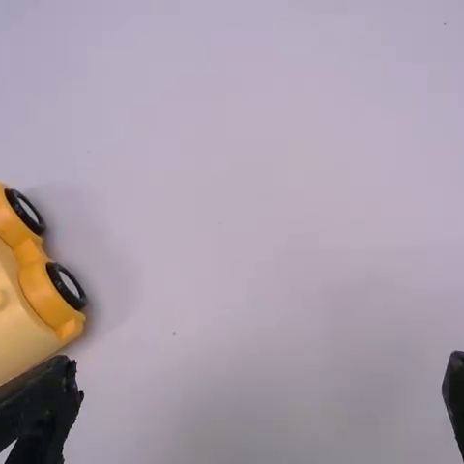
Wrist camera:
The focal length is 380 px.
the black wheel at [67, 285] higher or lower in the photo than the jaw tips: Higher.
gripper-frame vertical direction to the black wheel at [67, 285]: Down.
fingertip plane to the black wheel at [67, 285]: 8.2cm.
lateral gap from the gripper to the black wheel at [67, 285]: Left by 9.3cm.
